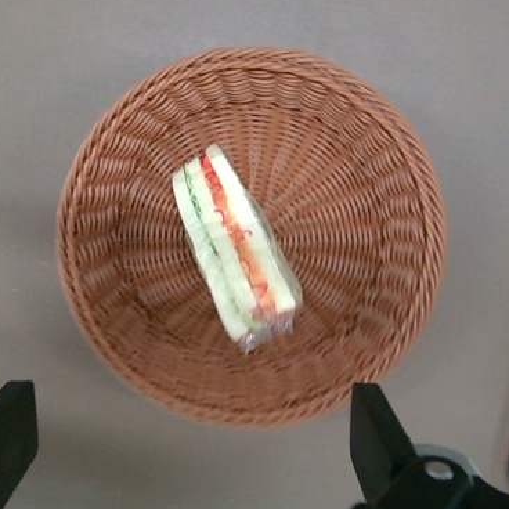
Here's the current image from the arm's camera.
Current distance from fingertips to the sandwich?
Approx. 0.199 m
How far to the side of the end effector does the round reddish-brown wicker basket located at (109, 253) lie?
0.091 m left
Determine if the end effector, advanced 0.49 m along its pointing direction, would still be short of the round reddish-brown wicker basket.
No
